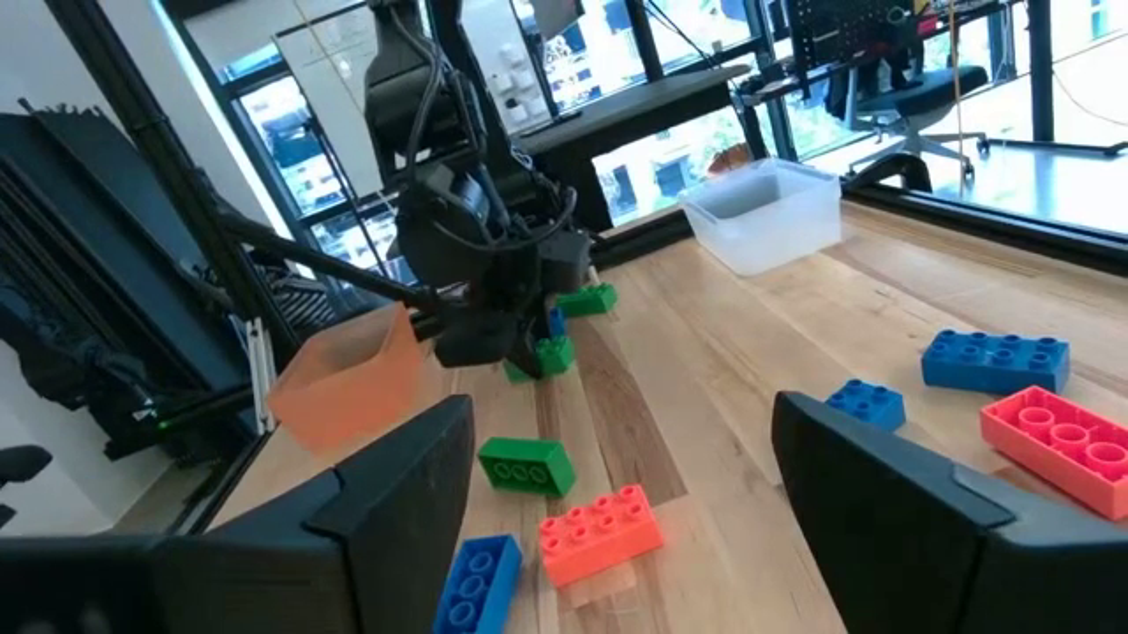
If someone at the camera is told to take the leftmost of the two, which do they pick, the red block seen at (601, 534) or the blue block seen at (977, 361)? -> The red block.
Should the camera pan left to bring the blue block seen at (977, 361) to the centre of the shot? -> No.
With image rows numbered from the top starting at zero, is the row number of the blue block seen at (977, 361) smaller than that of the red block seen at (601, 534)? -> Yes.
